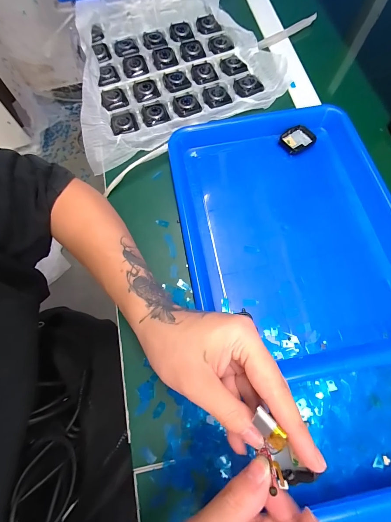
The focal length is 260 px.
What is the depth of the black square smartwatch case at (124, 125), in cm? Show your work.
Edges: (110, 127), (136, 121)
Actual size ≈ 4.0 cm
Apparent size = √((136 - 110)² + (127 - 121)²) = 27 px
Distance from the camera = focal length · actual size / apparent size = 260 · 4.0 / 27 = 38.5 cm
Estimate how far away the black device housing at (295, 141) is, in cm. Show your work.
Edges: (283, 148), (309, 129)
Actual size ≈ 4.5 cm
Apparent size = √((309 - 283)² + (148 - 129)²) = 32 px
Distance from the camera = focal length · actual size / apparent size = 260 · 4.5 / 32 = 36.6 cm
